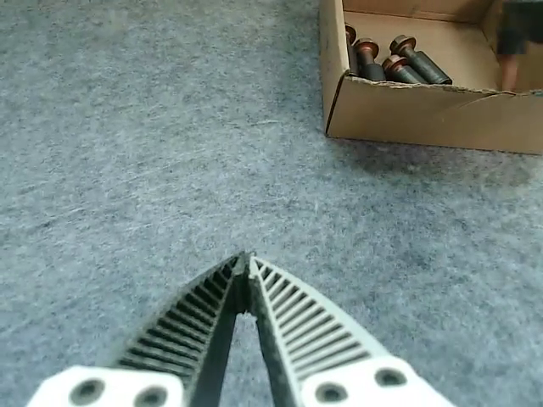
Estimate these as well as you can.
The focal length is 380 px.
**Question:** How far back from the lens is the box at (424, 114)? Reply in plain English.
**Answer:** The distance between the lens and the box at (424, 114) is 23.1 centimeters.

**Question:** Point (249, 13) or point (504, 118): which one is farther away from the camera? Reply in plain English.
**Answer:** When point (249, 13) and point (504, 118) are compared by camera distance, the farther is point (249, 13).

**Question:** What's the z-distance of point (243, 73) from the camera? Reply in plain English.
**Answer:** From the viewpoint of this photo, point (243, 73) is 28.3 centimeters away.

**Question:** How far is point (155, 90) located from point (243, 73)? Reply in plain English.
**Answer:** Point (243, 73) lies at a distance from point (155, 90) of about 6.4 centimeters.

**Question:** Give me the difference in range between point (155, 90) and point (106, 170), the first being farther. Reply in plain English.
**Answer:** Depth-wise, point (155, 90) exceeds point (106, 170) by 4.1 centimeters.

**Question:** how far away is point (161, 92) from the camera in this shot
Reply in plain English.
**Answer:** In this image, the depth of point (161, 92) is roughly 26.5 centimeters.

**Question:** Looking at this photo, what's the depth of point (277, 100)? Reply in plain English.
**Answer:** The range from the camera to point (277, 100) is 27.0 centimeters.

